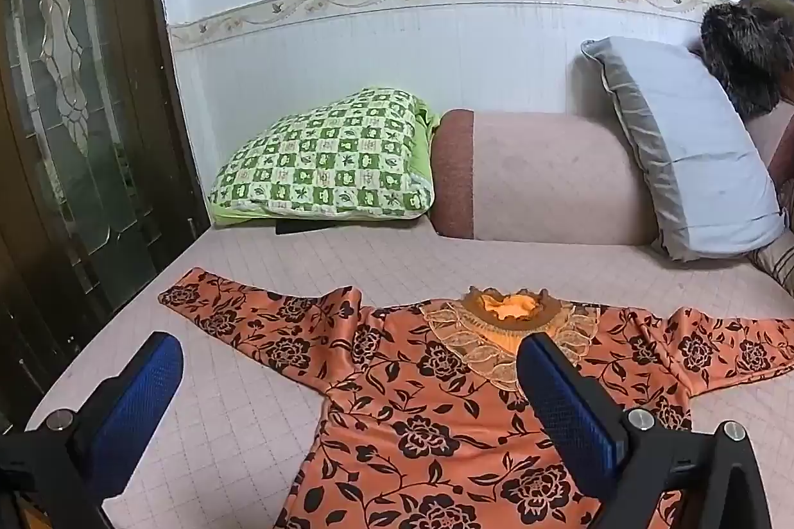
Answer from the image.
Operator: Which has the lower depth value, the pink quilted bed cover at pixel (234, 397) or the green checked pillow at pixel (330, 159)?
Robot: Going with the pink quilted bed cover.
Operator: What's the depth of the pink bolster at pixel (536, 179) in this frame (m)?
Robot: 0.710 meters, roughly.
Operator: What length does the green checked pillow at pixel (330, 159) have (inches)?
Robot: around 18.2 inches
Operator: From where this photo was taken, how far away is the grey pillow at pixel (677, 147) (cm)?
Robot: The camera is 51.8 centimeters from the grey pillow at pixel (677, 147).
